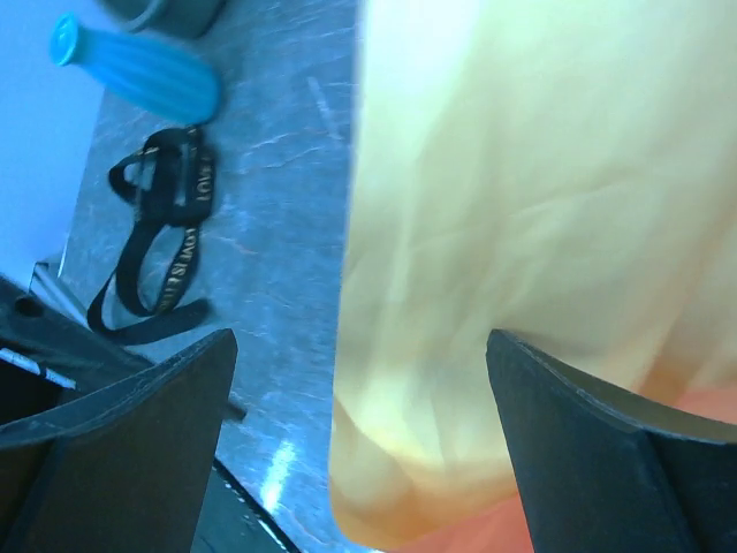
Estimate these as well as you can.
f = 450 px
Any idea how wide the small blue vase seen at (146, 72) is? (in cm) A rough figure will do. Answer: 5
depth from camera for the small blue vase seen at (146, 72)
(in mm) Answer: 360
